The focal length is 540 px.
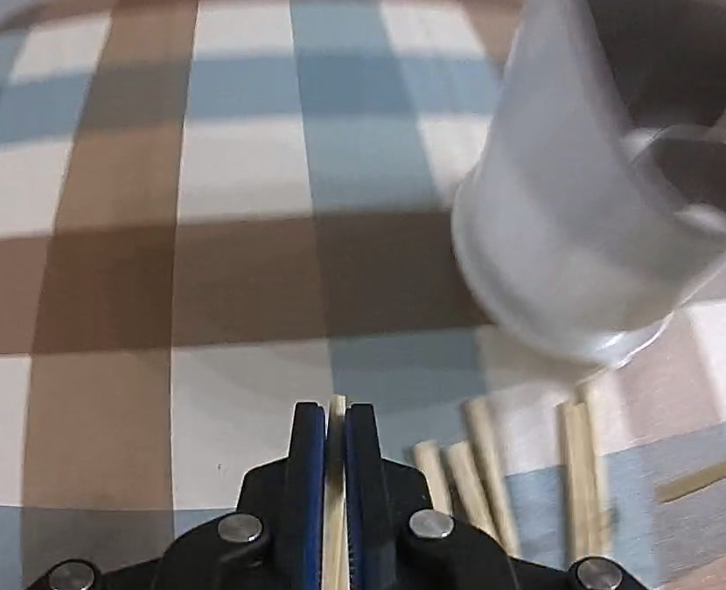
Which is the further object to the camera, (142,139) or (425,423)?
(142,139)

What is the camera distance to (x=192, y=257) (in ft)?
0.755

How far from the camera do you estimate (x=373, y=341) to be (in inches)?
8.73

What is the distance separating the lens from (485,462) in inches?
7.91

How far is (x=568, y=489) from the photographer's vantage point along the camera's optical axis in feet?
0.652

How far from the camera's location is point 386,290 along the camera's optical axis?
23.4cm

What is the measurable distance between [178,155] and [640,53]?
0.709 ft

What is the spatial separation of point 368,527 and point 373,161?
0.217 meters

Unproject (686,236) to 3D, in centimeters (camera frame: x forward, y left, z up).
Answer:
(14.0, -9.7, 1.7)

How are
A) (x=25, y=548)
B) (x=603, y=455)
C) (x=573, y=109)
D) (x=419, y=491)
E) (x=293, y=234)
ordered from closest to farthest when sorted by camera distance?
(x=419, y=491)
(x=573, y=109)
(x=25, y=548)
(x=603, y=455)
(x=293, y=234)

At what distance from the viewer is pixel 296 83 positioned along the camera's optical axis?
294 millimetres

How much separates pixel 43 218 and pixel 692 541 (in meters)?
0.343

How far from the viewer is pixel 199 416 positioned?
0.646ft

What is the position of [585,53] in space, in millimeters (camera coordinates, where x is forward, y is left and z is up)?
(124, -60, 63)

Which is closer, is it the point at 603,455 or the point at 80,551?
the point at 80,551

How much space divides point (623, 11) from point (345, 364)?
0.543ft

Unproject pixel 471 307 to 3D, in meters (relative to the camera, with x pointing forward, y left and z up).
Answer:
(0.235, -0.048, -0.005)

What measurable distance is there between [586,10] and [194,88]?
0.223m

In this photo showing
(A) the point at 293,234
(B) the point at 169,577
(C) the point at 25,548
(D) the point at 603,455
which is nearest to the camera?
(B) the point at 169,577

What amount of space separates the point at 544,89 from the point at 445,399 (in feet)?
0.407

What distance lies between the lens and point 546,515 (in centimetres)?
19.4

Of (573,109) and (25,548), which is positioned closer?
(573,109)

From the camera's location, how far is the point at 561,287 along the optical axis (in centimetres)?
18.7
